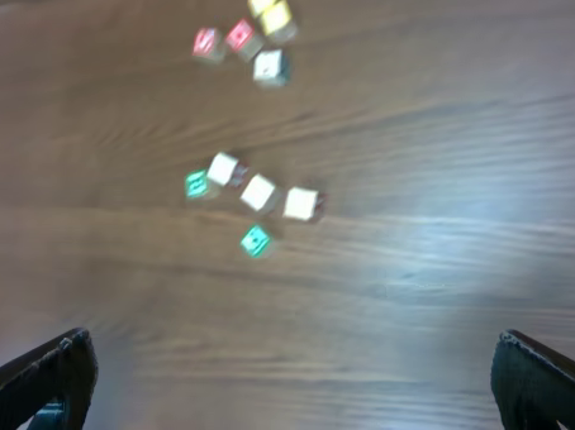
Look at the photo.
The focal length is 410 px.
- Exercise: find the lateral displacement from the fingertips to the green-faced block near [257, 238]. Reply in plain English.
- The left/right displacement of the green-faced block near [257, 238] relative to the tool tip is 4.0 centimeters to the left.
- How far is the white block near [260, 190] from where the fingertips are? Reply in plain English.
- The white block near [260, 190] sits 38.1 centimeters from the gripper's fingertips.
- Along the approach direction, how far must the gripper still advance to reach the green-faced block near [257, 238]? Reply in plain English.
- The approach-axis offset between the TCP and the green-faced block near [257, 238] is 33.3 centimeters.
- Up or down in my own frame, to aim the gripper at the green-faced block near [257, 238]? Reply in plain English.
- To aim directly at the green-faced block near [257, 238], the end effector must shift, in its own frame, down.
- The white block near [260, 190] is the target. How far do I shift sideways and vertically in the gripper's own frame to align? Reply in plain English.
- To center the white block near [260, 190] on the tool axis, the gripper moves 3.8 centimeters to the left and 11.4 centimeters down.
